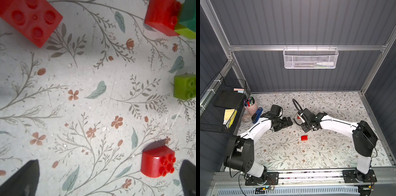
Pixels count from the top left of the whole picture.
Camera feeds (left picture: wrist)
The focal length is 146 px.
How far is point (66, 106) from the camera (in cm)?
15.7
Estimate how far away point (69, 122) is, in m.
0.161
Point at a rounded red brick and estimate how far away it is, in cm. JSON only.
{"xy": [158, 162], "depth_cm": 21.0}
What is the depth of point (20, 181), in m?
0.077
